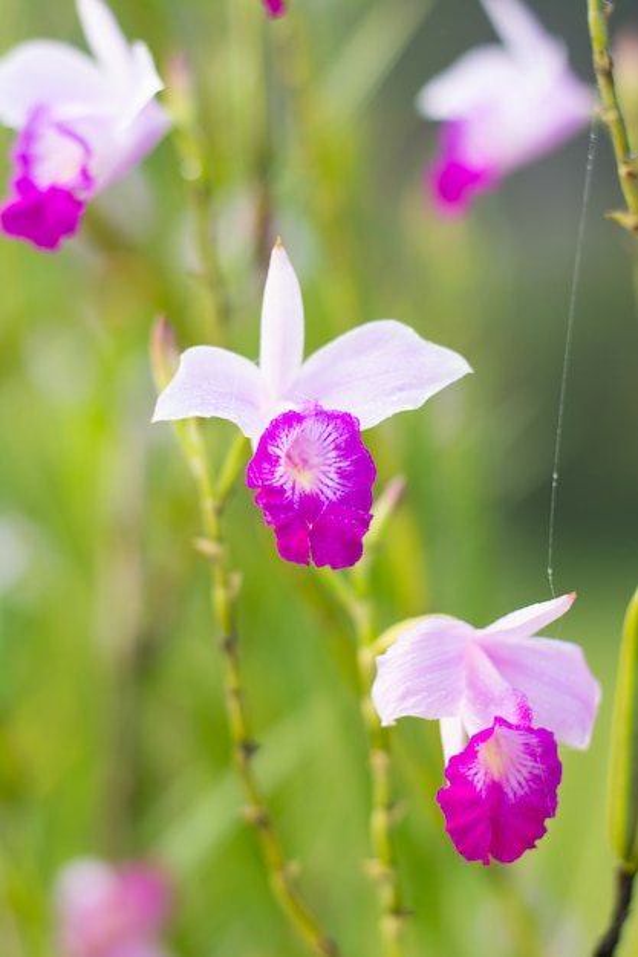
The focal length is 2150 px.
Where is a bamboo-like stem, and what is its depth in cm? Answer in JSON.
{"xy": [198, 191], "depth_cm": 50.5}
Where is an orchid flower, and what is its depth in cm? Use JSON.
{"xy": [309, 415], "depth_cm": 42.4}
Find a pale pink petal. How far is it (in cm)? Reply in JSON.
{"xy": [377, 372], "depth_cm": 42.5}
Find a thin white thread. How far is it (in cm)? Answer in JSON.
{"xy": [566, 355], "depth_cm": 47.0}
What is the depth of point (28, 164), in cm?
49.2
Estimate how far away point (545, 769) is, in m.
0.416
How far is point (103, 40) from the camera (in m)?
0.487
